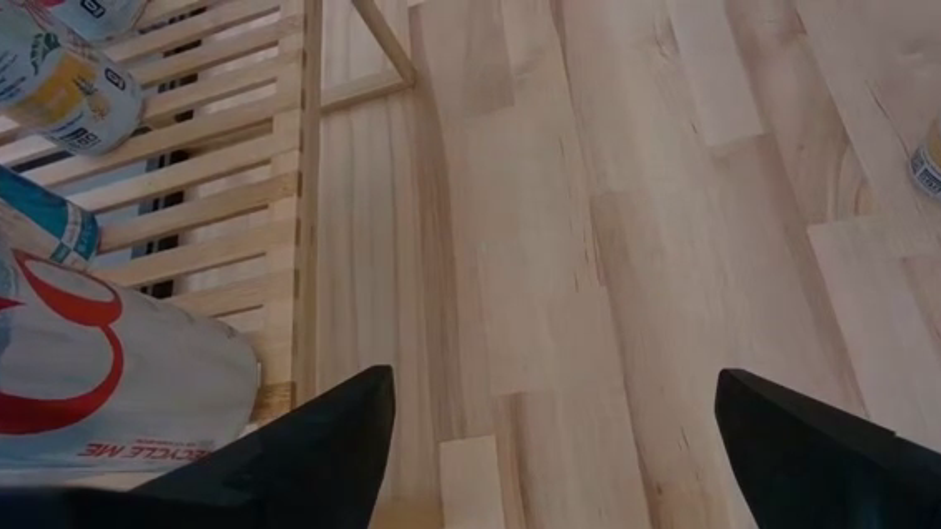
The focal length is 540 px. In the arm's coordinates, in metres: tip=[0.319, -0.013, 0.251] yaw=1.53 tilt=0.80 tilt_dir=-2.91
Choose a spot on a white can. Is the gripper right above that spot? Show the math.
White can: pixel (123, 376)
Going straight down, the gripper lands at: (649, 495)
Error right in the image ≈ -0.143 m
Error up in the image ≈ 0.019 m
Image right, in the arm's axes = (cos(yaw), sin(yaw)) = (cos(1.53), sin(1.53)) = (0.041, 0.999)
Image up, in the arm's axes = (-sin(yaw), cos(yaw)) = (-0.999, 0.041)
Move = error right × image right + error up × image up = -0.143 × (0.041, 0.999) + 0.019 × (-0.999, 0.041) = (-0.025, -0.142) m
New position = tip + move = (0.319, -0.013) + (-0.025, -0.142) = (0.294, -0.155) m
Length of the move = √((-0.025)² + (-0.142)²) = 0.144 m
Lined up (within 0.02 m)? 0.144 ≥ 0.02, so no
